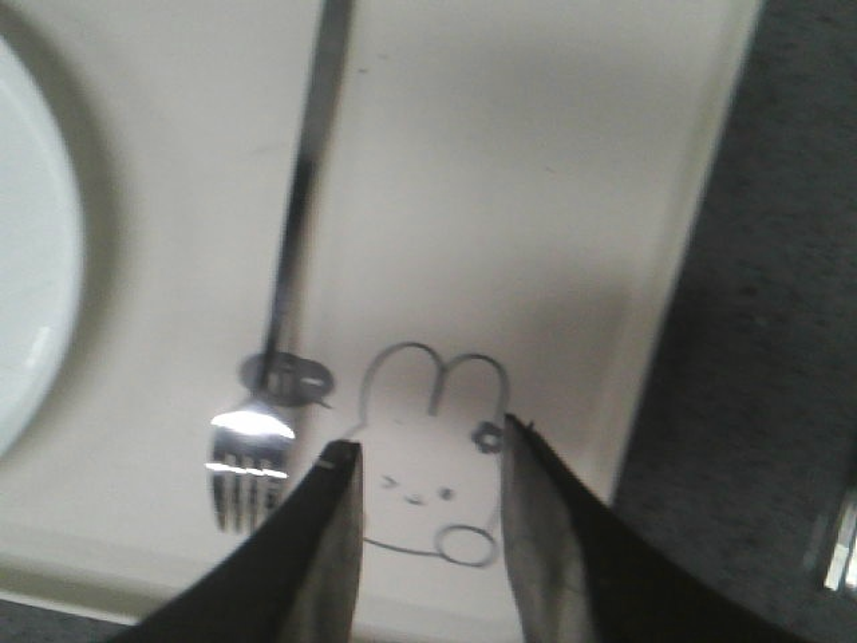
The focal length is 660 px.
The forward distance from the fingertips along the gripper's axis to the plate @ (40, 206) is 10.3 cm.
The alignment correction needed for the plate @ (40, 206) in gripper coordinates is 12.2 cm left and 2.8 cm up.
